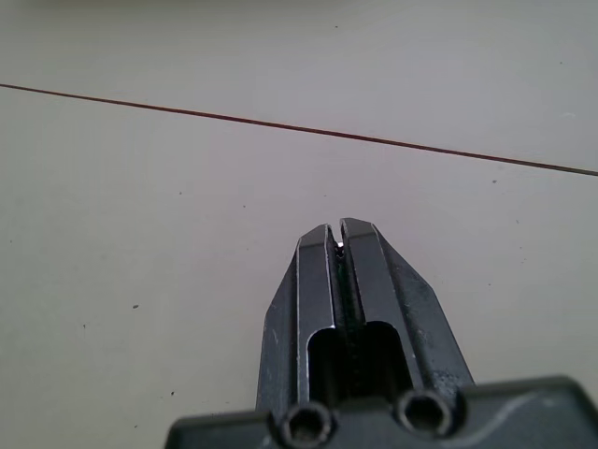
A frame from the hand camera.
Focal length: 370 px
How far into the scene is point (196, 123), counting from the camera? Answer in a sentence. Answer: Point (196, 123) sits about 7 inches away.
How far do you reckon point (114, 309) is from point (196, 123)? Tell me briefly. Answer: Best guess: 4 inches.
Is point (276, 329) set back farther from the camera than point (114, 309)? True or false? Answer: False.
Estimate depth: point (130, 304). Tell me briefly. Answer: Looks like 5 inches.
